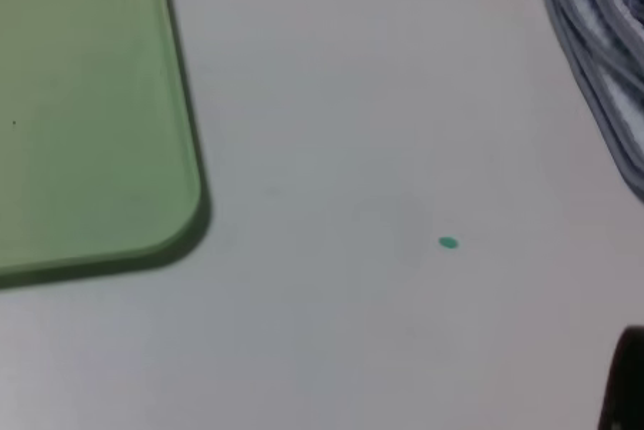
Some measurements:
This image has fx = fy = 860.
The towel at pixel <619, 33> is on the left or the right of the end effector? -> Right.
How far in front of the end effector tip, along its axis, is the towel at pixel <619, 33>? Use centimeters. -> 31.4 cm.
